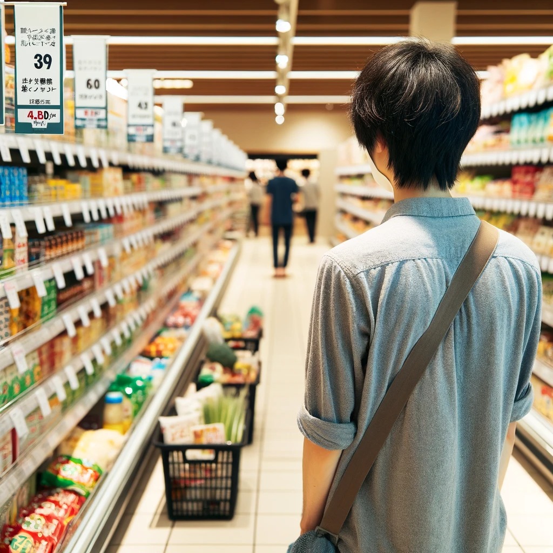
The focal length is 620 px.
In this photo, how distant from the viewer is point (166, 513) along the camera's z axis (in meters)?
3.11

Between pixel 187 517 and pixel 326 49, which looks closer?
pixel 187 517

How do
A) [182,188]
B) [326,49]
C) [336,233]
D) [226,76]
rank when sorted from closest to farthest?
1. [182,188]
2. [326,49]
3. [226,76]
4. [336,233]

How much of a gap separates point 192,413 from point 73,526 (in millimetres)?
941

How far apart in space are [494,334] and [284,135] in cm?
1686

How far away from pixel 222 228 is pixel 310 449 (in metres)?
11.8

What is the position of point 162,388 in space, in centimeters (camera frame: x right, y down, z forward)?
(-75, 74, 408)

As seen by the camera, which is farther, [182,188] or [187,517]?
[182,188]

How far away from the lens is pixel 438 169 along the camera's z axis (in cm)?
131

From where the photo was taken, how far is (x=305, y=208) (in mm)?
16125

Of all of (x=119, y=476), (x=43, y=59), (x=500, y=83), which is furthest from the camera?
(x=500, y=83)

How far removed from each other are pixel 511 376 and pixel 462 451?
0.20m

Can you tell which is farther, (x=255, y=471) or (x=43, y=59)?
(x=255, y=471)

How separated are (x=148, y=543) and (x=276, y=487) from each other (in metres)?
0.79

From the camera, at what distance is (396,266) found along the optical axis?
1.22 m

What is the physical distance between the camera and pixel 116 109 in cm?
407

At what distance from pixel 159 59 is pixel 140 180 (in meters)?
5.13

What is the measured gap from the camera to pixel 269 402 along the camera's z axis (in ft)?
15.3

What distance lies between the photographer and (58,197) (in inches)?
114

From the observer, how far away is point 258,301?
8.57 metres

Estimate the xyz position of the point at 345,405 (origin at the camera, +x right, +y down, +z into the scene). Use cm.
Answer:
(15, 27, 130)

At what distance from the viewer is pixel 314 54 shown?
9156 mm

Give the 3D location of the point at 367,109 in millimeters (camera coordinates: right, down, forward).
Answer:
(190, -350, 1291)
